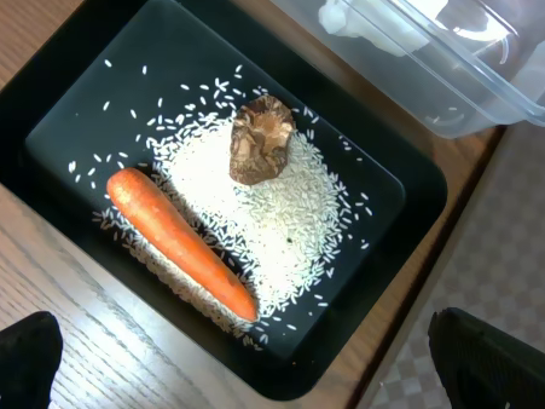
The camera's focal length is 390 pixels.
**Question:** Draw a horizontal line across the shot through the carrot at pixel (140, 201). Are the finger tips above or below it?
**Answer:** Below

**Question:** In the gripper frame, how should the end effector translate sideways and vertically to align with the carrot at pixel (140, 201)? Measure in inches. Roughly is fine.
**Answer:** 3 to the left and 2 down

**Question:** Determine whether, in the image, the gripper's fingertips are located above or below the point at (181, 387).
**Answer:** Above

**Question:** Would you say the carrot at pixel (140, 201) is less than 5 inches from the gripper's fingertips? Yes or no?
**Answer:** No

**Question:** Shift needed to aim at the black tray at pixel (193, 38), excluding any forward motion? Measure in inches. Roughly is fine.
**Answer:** 2 to the left and 2 up

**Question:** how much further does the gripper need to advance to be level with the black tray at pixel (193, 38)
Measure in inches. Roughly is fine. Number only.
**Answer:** 10

